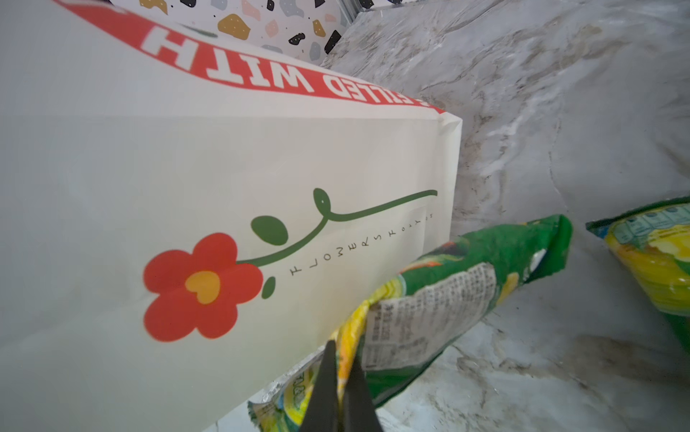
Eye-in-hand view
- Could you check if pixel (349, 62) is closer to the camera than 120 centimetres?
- yes
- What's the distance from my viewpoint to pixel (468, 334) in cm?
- 19.0 centimetres
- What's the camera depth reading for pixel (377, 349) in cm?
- 9.0 centimetres
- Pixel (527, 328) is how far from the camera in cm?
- 17.3 centimetres
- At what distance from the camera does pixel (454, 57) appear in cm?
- 33.4 centimetres
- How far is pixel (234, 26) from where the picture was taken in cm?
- 51.4 centimetres
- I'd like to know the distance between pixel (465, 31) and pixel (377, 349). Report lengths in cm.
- 42.1 centimetres
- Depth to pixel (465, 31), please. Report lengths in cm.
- 34.4 centimetres
